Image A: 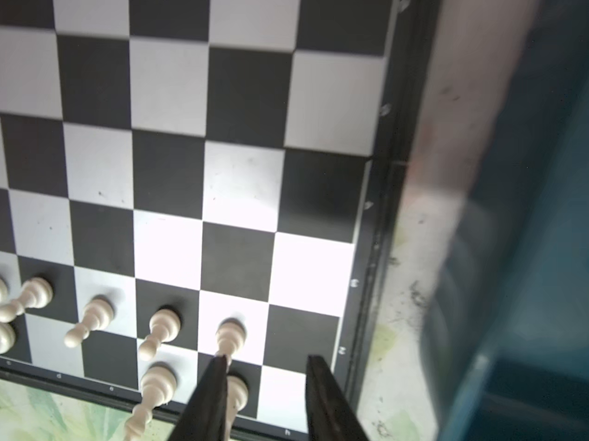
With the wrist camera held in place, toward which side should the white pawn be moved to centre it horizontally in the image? Right.
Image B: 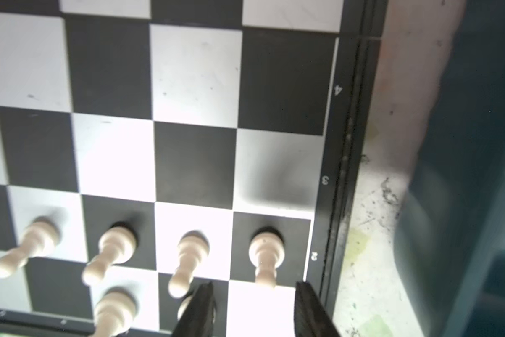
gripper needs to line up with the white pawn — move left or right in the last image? Left.
